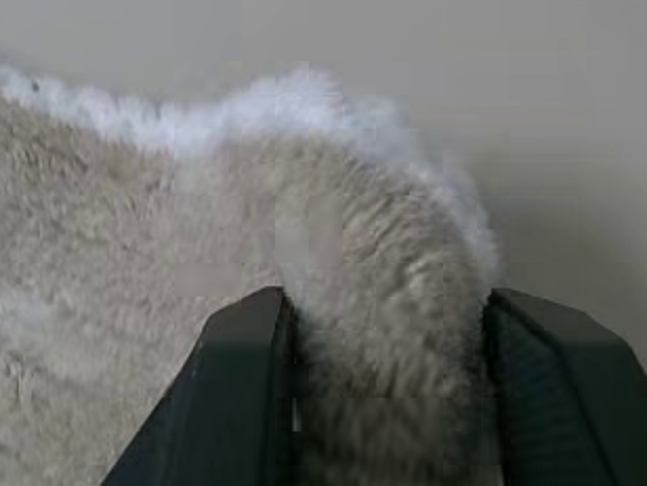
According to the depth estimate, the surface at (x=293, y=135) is 0.10m from the camera.
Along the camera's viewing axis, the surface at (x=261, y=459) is 0.07m out.
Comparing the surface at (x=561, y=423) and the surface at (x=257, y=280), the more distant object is the surface at (x=257, y=280).
